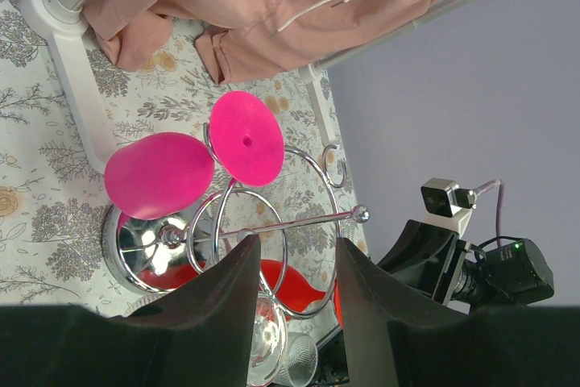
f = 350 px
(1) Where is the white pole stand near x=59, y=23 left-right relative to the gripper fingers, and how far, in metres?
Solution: 0.264 metres to the left
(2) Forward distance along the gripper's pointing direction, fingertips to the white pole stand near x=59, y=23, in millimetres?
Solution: 301 millimetres
